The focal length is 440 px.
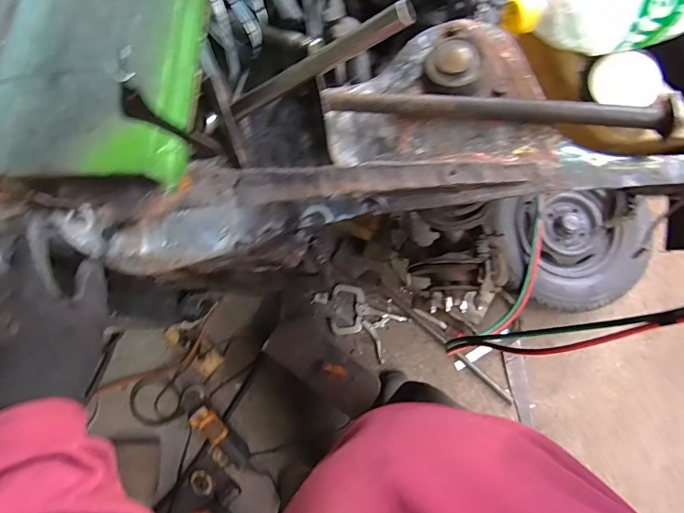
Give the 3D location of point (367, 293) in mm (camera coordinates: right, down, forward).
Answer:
(88, 122, 1486)

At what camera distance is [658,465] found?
4.659 feet

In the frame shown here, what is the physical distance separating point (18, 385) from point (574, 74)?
0.61 meters

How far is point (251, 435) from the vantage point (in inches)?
56.55

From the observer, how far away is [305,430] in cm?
146.5

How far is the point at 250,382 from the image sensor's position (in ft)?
4.82

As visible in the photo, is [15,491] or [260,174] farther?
[260,174]

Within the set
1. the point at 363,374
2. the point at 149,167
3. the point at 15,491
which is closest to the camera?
the point at 15,491

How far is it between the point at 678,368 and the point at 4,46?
1.94 metres

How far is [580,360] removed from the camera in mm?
1473

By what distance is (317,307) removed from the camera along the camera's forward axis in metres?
1.47

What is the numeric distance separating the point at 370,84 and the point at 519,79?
0.17 metres

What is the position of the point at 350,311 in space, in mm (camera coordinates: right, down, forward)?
(31, 181, 1470)

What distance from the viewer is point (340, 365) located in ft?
3.97

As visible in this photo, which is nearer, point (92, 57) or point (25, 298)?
point (25, 298)

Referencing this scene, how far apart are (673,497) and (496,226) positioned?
1059 mm

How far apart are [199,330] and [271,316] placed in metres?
0.23

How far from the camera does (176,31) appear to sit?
0.46m

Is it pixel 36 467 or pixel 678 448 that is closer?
pixel 36 467

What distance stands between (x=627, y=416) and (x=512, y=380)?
42.6 cm

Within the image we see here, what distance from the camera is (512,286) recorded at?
1342 millimetres

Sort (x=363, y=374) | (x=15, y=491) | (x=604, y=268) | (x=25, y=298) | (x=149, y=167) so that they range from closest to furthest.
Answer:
(x=15, y=491), (x=25, y=298), (x=149, y=167), (x=363, y=374), (x=604, y=268)

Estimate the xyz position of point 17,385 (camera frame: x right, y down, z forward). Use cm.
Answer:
(-26.4, 10.5, 37.8)
